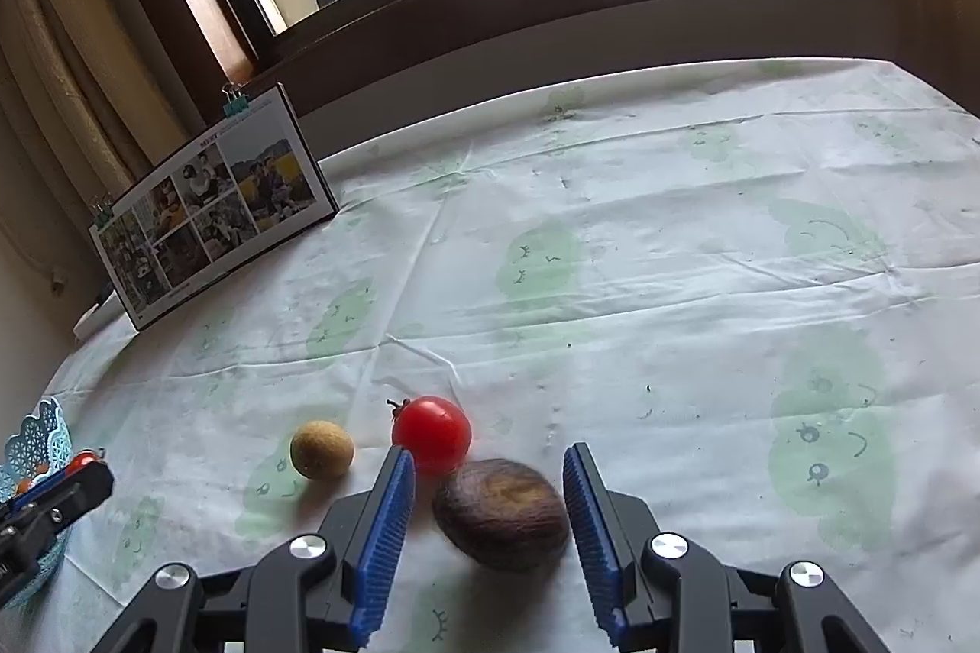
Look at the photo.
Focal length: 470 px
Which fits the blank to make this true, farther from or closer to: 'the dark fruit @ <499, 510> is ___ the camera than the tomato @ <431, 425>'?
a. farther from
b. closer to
b
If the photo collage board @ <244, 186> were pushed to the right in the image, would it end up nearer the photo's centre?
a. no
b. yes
b
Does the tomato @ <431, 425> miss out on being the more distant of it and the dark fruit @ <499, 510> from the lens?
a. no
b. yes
a
